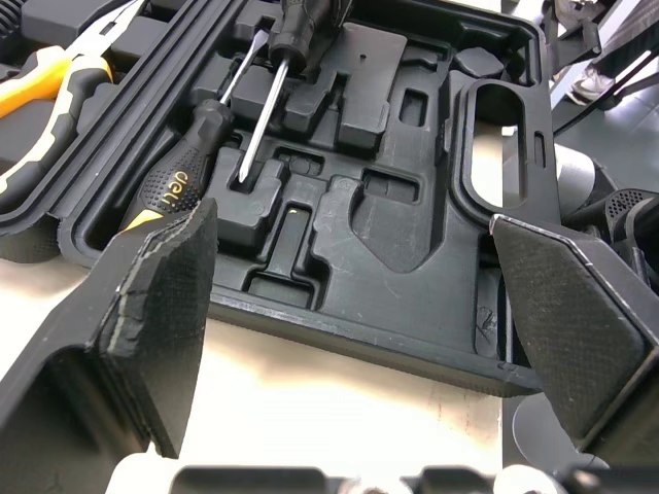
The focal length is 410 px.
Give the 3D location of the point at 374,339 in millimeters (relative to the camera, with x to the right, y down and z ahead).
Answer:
(15, 31, 136)

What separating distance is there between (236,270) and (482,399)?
11.0cm

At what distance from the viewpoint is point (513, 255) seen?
0.093 metres

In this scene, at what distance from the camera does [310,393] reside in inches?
6.09

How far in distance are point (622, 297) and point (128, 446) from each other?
8.2 cm

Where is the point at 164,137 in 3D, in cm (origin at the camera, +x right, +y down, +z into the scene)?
(-7.4, -4.8, 17.9)

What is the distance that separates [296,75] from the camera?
0.208 m

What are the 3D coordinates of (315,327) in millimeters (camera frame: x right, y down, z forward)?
(-5, 27, 135)

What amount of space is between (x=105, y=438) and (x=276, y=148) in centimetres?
15.9

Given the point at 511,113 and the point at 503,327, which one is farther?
the point at 511,113

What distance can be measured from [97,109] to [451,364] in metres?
0.179

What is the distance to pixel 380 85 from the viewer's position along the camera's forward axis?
213 millimetres

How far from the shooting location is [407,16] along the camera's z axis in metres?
0.253

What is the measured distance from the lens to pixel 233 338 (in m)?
0.159

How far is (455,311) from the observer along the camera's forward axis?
0.492 feet

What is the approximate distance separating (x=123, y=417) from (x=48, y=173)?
12.7cm

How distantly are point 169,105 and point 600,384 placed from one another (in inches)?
7.38

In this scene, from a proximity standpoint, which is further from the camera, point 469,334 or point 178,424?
point 469,334

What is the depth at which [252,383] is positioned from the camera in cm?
15.4

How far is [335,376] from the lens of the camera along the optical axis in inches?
6.22

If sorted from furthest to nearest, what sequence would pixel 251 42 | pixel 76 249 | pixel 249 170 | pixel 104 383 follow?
1. pixel 251 42
2. pixel 249 170
3. pixel 76 249
4. pixel 104 383

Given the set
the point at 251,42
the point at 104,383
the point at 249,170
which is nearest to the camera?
the point at 104,383

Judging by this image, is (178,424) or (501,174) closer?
(178,424)
